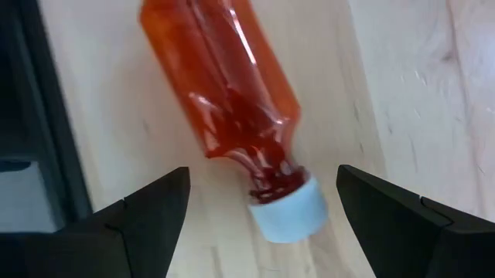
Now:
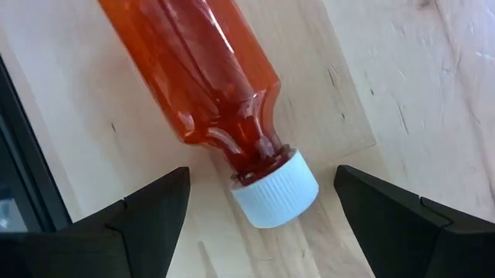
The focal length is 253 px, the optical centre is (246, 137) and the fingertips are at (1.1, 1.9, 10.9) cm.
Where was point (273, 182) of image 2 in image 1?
[287, 204]
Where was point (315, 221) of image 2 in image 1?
[323, 240]
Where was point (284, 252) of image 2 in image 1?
[290, 265]
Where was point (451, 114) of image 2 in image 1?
[457, 160]
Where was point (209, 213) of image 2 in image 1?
[226, 221]
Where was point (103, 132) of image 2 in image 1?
[133, 132]
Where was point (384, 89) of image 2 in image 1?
[402, 129]
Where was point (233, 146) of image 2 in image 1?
[252, 165]
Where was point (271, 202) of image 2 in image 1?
[285, 221]
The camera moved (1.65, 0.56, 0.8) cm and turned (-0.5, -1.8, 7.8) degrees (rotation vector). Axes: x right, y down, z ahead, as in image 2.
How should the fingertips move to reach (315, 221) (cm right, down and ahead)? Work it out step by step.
Same point in image 1: (323, 240)
Lens distortion: small
Corrected for the turn = (323, 240) rotated by (0.5, 1.8, -7.8) degrees = (345, 227)
Parallax in x = 345 - 315 = 30 px
Pixels from centre = 345 - 246 = 99 px
Depth = (focal length * move right - pixels from centre * move ahead) / parallax = (253 * 1.65 - 99 * 0.8) / 30 = (417.45 - 79.2) / 30 = 338.25 / 30 = 11.3 cm
Right of the camera = (x - centre x) * depth / focal length = (315 - 246) * 11.3 / 253 = 3.1 cm
Down from the camera = (y - centre y) * depth / focal length = (221 - 137) * 11.3 / 253 = 3.8 cm
Offset = (right, down, depth) - fingertips = (3.1, 3.8, 11.3) - (1.1, 1.9, 10.9) = (2.0, 1.9, 0.4) cm
Between the fingers? no
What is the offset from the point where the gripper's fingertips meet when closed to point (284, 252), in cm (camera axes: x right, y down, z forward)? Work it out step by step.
Same point in image 1: (290, 265)
Lens distortion: small
Corrected for the turn = (290, 265) rotated by (0.5, 1.8, -7.8) degrees = (315, 255)
Parallax in x = 315 - 284 = 31 px
Pixels from centre = 315 - 246 = 69 px
Depth = (focal length * move right - pixels from centre * move ahead) / parallax = (253 * 1.65 - 69 * 0.8) / 31 = (417.45 - 55.2) / 31 = 362.25 / 31 = 11.7 cm
Right of the camera = (x - centre x) * depth / focal length = (284 - 246) * 11.7 / 253 = 1.8 cm
Down from the camera = (y - centre y) * depth / focal length = (252 - 137) * 11.7 / 253 = 5.3 cm
Offset = (right, down, depth) - fingertips = (1.8, 5.3, 11.7) - (1.1, 1.9, 10.9) = (0.7, 3.4, 0.8) cm
Between the fingers? no
